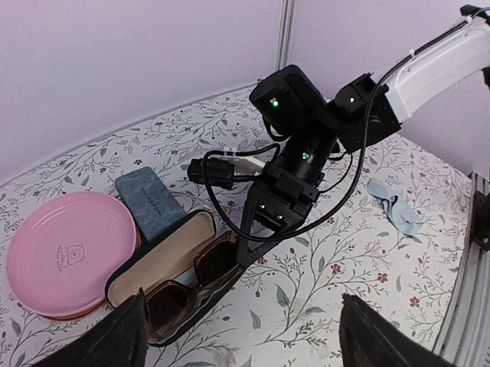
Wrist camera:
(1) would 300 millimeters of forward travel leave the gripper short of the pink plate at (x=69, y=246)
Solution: no
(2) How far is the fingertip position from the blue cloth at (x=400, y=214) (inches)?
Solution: Estimated at 16.6 inches.
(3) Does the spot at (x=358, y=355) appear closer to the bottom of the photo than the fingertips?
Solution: Yes.
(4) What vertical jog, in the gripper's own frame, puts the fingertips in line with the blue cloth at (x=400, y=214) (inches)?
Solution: For the arm to point straight at the blue cloth at (x=400, y=214), its up/down shift in the tool frame is 5.7 inches down.
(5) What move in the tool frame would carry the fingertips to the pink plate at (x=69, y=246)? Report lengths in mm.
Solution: You'd move 238 millimeters to the left, 123 millimeters down and 164 millimeters forward.
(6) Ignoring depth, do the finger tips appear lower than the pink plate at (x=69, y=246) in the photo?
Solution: Yes.
